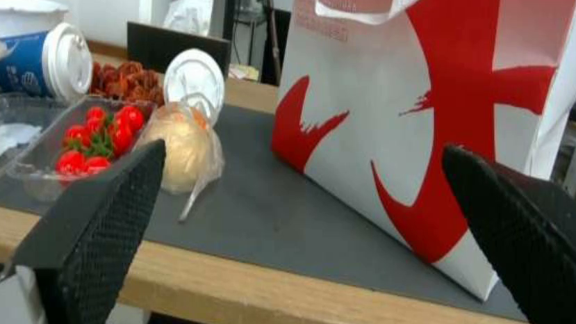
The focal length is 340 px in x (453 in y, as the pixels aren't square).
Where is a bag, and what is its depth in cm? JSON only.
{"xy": [449, 19], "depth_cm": 27.5}
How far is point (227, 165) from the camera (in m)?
0.410
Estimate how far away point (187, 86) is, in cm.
46.8
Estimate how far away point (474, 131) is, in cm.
27.0
